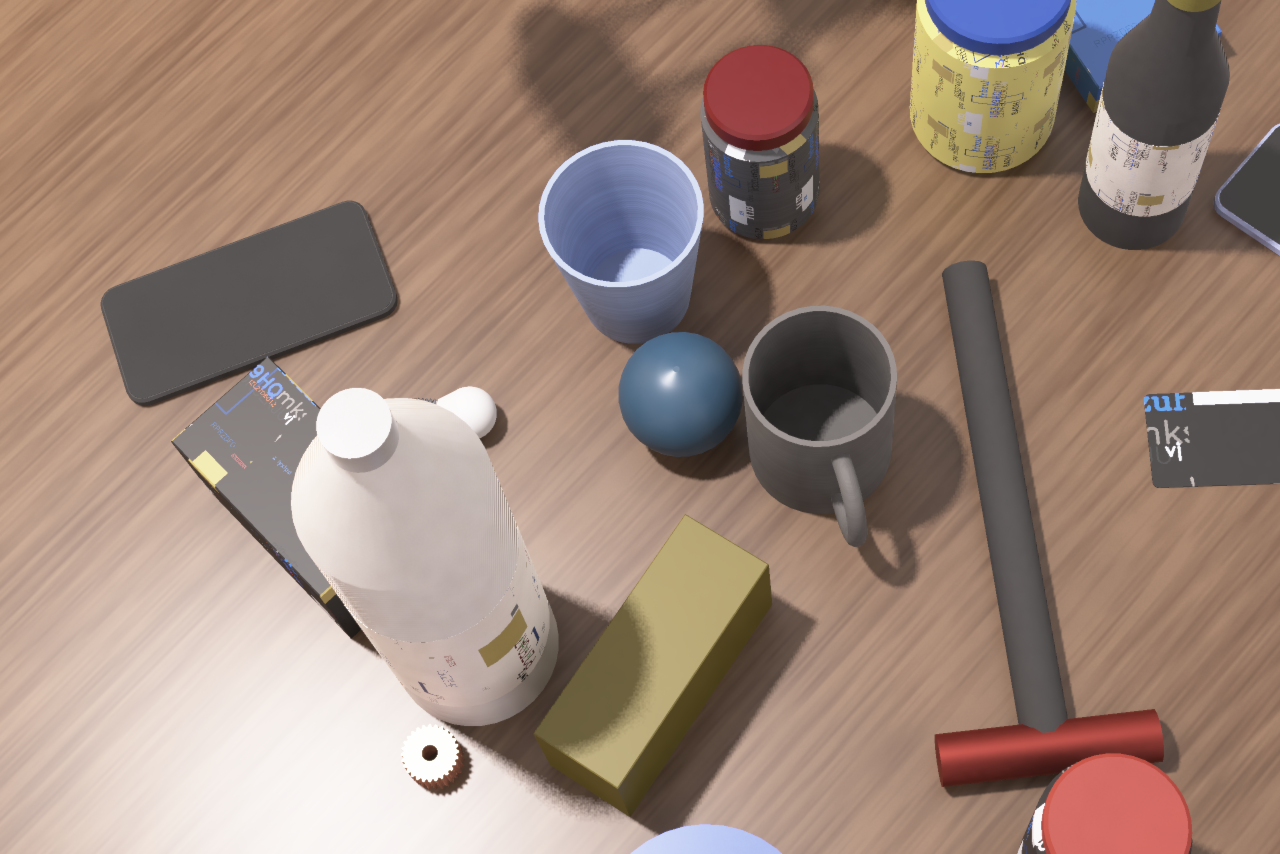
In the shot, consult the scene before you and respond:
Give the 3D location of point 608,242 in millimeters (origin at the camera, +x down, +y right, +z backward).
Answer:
(-104, -18, -1177)

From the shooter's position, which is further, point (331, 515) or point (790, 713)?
point (790, 713)

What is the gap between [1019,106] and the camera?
1123mm

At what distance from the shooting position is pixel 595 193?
113.7cm

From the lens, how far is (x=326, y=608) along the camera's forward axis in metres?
1.084

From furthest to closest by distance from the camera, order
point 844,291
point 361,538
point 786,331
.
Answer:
point 844,291 → point 786,331 → point 361,538

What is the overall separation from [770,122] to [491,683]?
32.2 centimetres

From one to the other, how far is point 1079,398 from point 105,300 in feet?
1.807

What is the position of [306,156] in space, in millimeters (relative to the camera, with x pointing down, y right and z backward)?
(-159, -196, -1235)

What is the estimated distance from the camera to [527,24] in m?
1.257

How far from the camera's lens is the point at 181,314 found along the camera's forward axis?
119.3 centimetres

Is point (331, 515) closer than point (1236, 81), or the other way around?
point (331, 515)

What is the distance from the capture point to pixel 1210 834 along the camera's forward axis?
41.07 inches

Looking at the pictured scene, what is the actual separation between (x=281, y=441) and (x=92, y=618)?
156 millimetres

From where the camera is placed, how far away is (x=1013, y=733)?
3.431 ft

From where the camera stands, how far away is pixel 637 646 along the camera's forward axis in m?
1.034

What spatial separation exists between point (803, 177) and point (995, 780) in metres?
0.336
